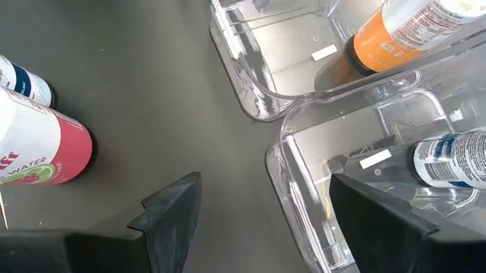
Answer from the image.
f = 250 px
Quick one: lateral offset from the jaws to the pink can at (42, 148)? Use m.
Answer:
About 0.156 m left.
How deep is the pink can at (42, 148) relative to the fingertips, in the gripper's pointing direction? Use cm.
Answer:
Close to 6.5 cm.
